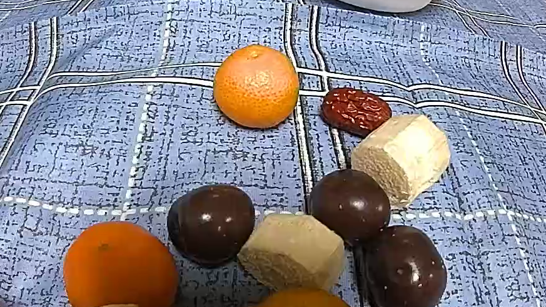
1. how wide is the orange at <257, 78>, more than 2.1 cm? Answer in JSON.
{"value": true}
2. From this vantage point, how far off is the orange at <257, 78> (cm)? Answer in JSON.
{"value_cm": 14.4}
